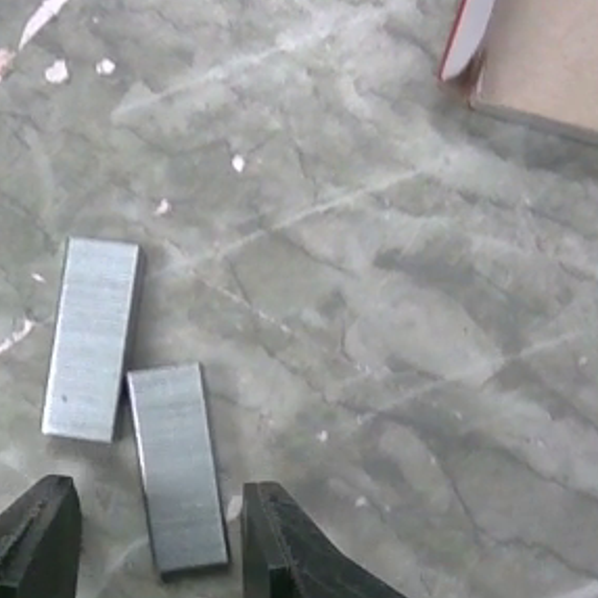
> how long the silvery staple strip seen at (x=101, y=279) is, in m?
0.033 m
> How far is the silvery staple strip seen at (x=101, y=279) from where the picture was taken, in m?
0.152 m
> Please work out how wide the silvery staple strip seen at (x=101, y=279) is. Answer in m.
0.012 m
